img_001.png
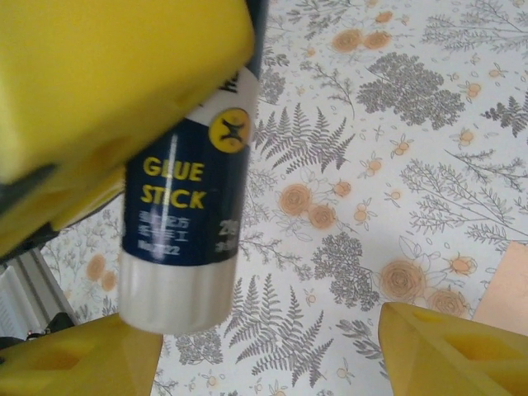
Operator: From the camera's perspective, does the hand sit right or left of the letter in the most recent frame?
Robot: Right
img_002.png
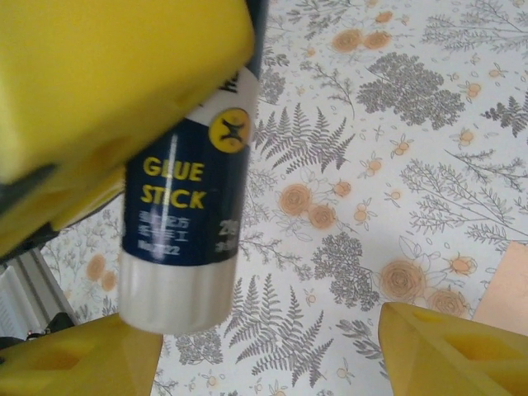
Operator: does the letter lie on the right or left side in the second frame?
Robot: Left
